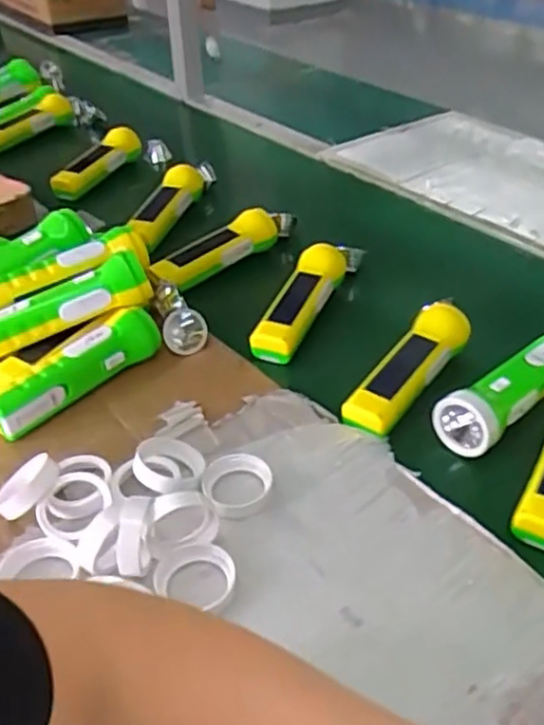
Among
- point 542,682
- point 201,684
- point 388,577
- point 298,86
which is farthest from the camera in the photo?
point 298,86

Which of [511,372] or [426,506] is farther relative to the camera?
[511,372]

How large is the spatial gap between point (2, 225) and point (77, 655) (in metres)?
0.515

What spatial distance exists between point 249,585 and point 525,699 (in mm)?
184

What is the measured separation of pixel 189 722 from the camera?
289 millimetres

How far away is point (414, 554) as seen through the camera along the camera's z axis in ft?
1.513

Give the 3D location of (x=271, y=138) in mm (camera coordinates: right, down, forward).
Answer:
(-1, -309, 950)

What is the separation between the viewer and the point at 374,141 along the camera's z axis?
3.011ft

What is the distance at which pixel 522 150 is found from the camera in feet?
2.831

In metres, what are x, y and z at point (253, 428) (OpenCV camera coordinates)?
(-0.016, 0.055, 0.565)

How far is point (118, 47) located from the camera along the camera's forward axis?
1031 mm

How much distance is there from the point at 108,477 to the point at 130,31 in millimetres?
755

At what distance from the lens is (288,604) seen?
44.3 centimetres

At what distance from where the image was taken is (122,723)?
0.942 ft

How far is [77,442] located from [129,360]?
9.0cm

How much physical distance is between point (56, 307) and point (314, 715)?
0.405m

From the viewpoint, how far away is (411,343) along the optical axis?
0.606 meters

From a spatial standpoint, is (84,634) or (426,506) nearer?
(84,634)

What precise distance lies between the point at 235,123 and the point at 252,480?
23.46 inches

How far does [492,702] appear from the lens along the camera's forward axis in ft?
1.250

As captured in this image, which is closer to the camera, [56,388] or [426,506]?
[426,506]

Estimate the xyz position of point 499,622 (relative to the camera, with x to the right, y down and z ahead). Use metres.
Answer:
(0.144, 0.164, 0.419)

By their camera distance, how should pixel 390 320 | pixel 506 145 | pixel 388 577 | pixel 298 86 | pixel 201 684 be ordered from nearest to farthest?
pixel 201 684 → pixel 388 577 → pixel 390 320 → pixel 506 145 → pixel 298 86
